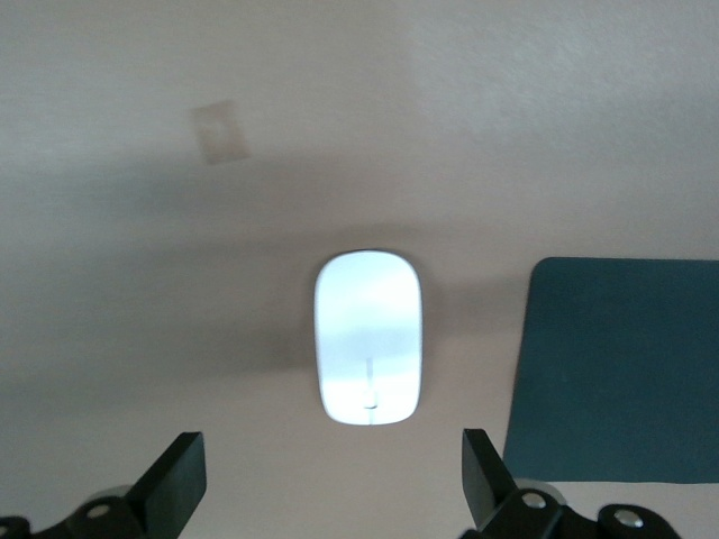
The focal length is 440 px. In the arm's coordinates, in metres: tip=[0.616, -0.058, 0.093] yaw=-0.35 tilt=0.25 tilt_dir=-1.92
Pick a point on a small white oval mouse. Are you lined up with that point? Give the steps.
Small white oval mouse: pixel (367, 294)
Where the gripper would land: (344, 330)
Gap right in the picture ≈ 0.014 m
Gap up in the picture ≈ 0.021 m
Picture right, in the arm's axes = (cos(yaw), sin(yaw)) = (cos(-0.35), sin(-0.35)) = (0.939, -0.343)
Picture up, in the arm's axes = (-sin(yaw), cos(yaw)) = (0.343, 0.939)
Move = gap right × picture right + gap up × picture up = 0.014 × (0.939, -0.343) + 0.021 × (0.343, 0.939) = (0.020, 0.015) m
Goal = tip + move = (0.616, -0.058) + (0.020, 0.015) = (0.636, -0.043) m
Distance to move = √(0.020² + 0.015²) = 0.025 m
Lined up (within 0.02 m)? 0.025 ≥ 0.02, so no
